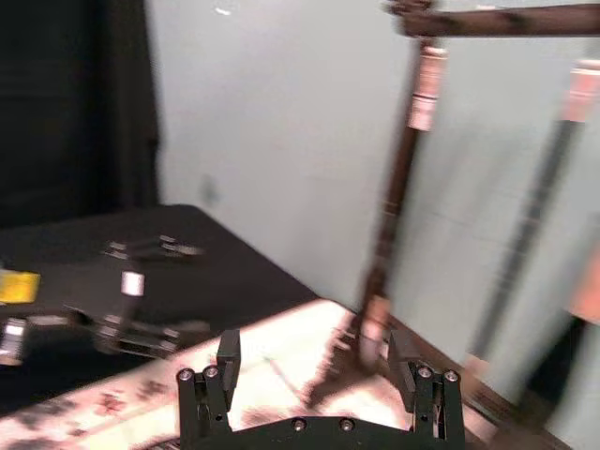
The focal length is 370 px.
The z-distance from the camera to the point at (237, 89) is 0.768 metres.
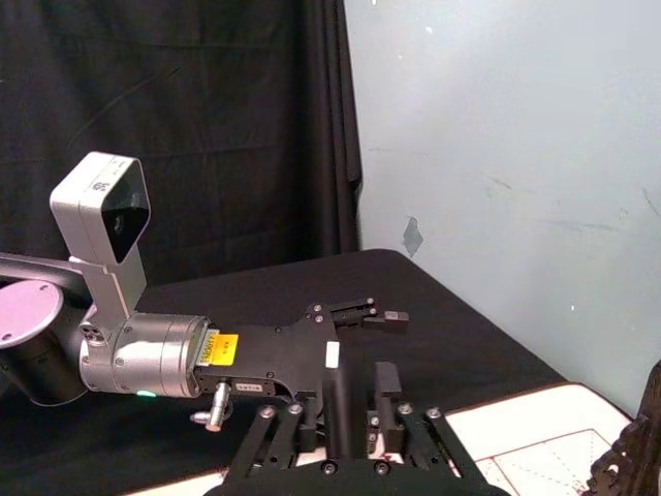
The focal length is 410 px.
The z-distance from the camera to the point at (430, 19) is 0.558 metres.
